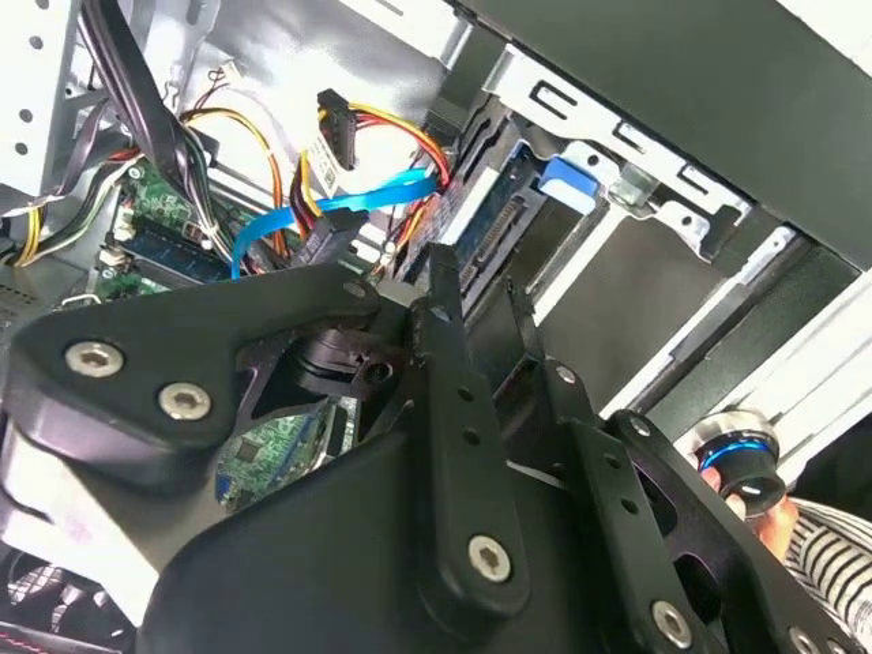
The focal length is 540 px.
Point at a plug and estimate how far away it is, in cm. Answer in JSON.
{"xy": [337, 135], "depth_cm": 18.3}
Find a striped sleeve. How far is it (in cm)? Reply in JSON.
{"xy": [815, 540], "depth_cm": 66.3}
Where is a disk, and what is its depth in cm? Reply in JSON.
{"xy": [507, 205], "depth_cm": 17.0}
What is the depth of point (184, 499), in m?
0.067
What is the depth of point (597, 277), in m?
0.282
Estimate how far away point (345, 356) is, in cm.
10.7
